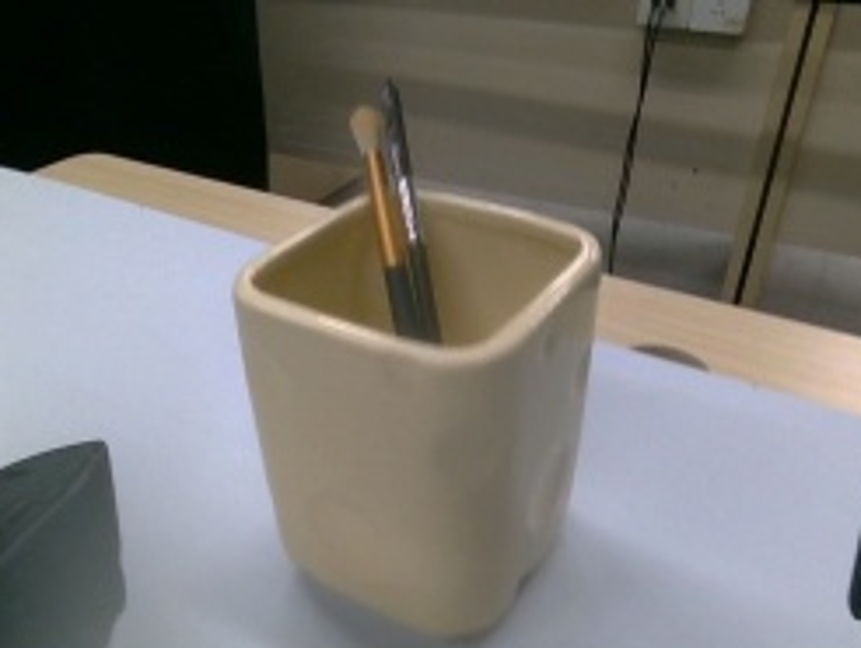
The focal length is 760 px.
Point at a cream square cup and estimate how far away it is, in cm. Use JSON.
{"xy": [418, 436], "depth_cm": 18.3}
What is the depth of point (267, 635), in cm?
24.5
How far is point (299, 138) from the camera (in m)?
1.721
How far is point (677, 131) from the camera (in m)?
1.353
